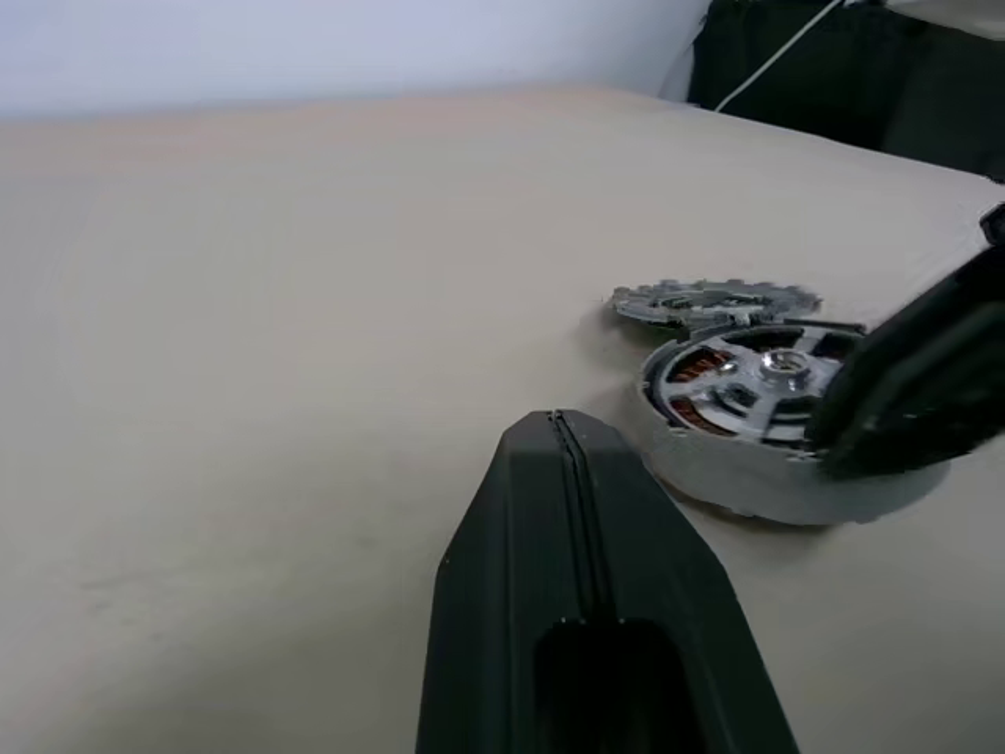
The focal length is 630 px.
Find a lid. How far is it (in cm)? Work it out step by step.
Pixel: (718, 300)
Edge pixels: (611, 305), (818, 305)
Size in pixels = 818 - 611 = 207 px
Actual size ≈ 8.7 cm
Distance = focal length × actual size / size in pixels = 630 × 8.7 / 207 = 26.5 cm
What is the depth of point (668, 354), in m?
0.213
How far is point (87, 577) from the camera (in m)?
0.155
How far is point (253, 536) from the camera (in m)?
0.169
